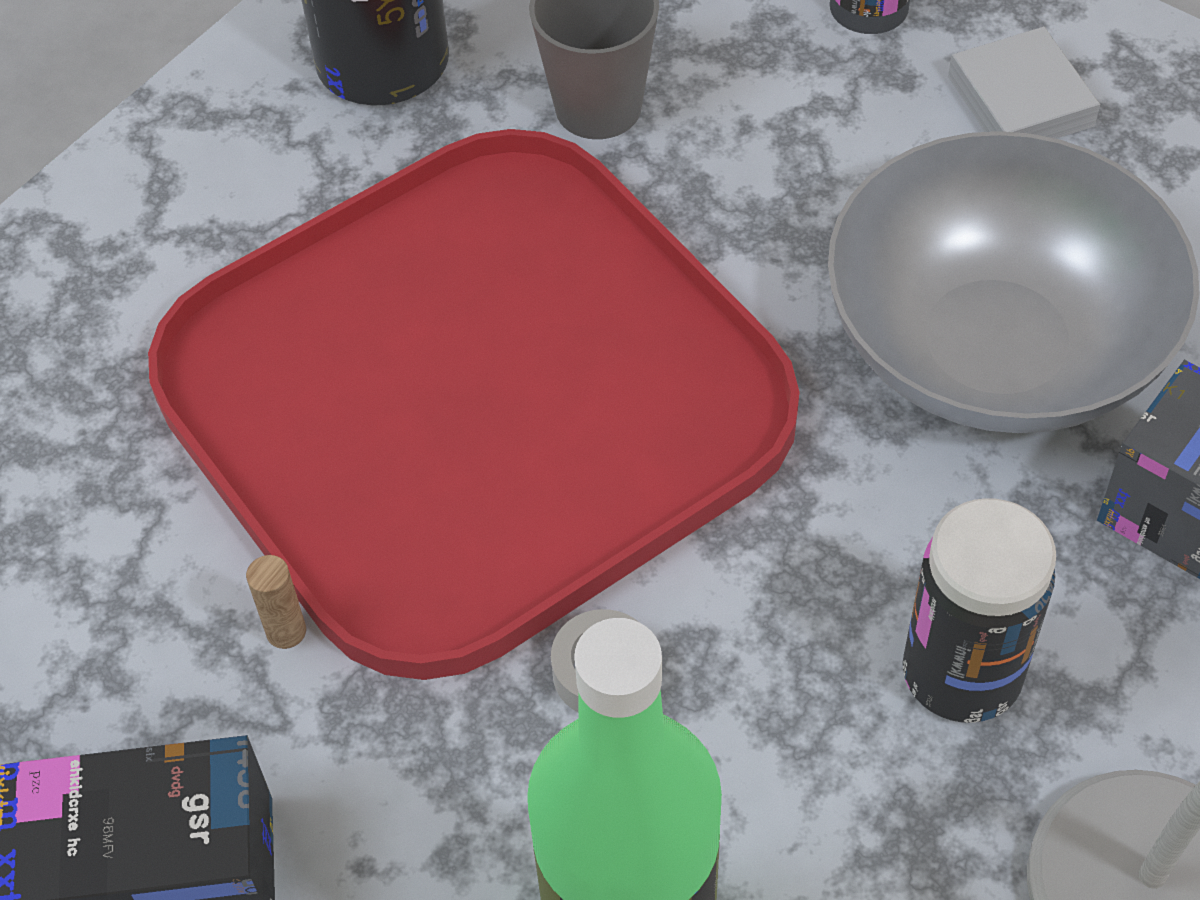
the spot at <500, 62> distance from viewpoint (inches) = 49.9
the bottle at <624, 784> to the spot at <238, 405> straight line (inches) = 18.2
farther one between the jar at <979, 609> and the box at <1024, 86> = box
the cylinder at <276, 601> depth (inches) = 39.3
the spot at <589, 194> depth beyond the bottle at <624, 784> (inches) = 18.2
